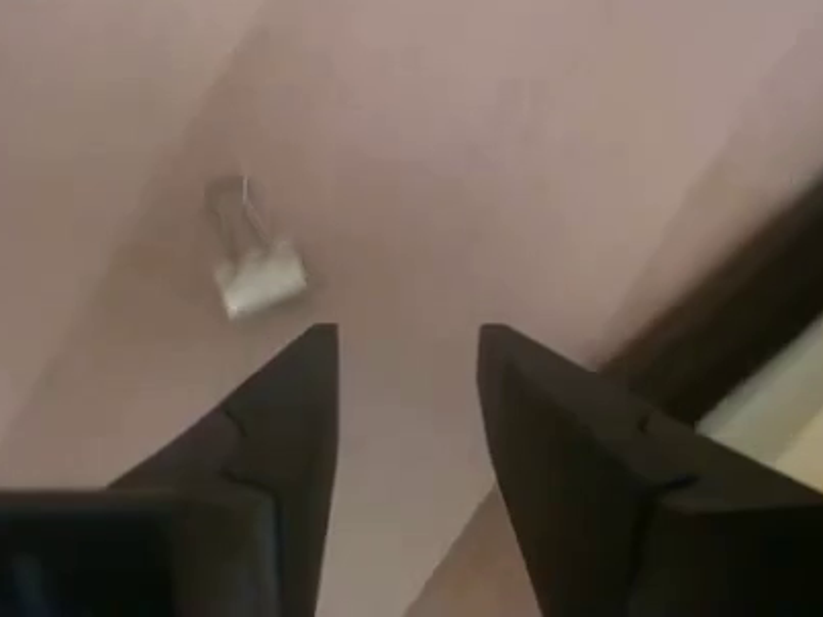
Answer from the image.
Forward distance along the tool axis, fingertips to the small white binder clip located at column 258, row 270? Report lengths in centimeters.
2.0 cm
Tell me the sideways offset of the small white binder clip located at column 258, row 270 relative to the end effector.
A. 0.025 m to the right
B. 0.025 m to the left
B.
